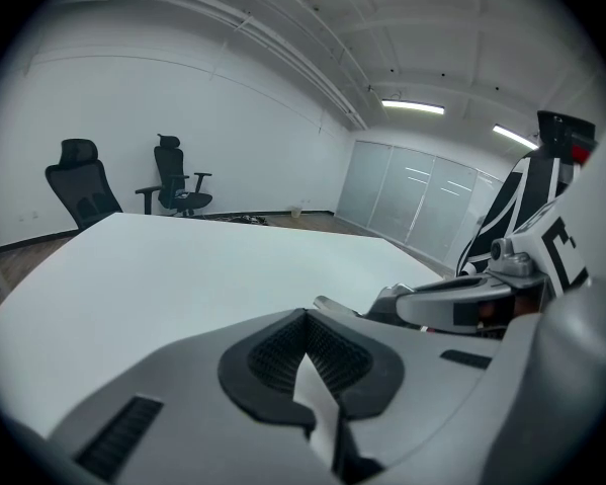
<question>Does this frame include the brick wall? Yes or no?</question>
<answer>No</answer>
<question>Give the pixel coordinates of a wide white tabletop.</question>
<answer>column 165, row 275</answer>
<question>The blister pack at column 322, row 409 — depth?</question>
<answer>Not found</answer>
